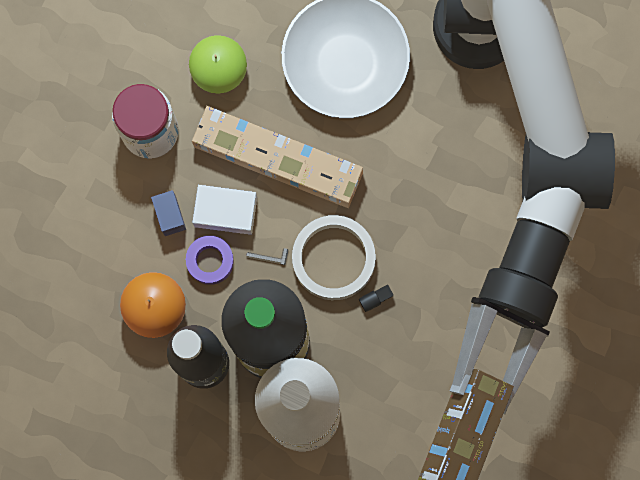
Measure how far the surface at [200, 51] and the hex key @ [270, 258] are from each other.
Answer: about 0.26m
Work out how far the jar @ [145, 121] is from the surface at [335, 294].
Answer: about 0.30m
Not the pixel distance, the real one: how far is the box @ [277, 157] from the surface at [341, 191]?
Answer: about 0.09m
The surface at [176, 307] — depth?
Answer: about 2.05m
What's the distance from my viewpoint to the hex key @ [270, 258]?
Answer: about 2.11m
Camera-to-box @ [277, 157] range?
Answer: about 2.09m
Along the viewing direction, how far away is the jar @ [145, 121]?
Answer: about 2.03m
